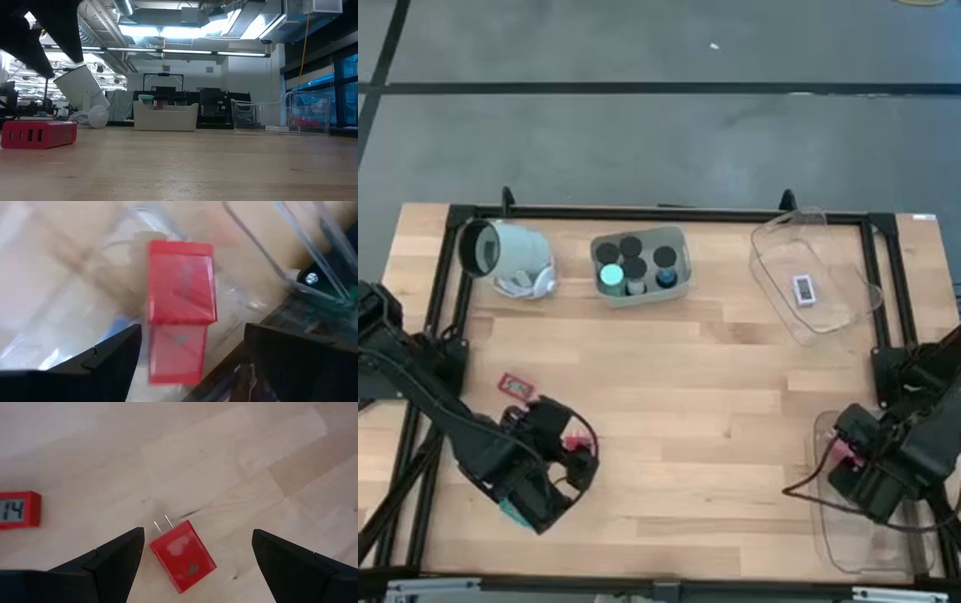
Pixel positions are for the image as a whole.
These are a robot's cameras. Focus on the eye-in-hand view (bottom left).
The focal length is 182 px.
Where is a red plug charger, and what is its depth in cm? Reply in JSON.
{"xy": [182, 556], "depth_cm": 17.2}
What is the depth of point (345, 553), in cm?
23.8
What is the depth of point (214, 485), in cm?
22.2
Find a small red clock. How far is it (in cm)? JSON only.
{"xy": [20, 509], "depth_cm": 16.9}
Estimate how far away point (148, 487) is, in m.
0.207
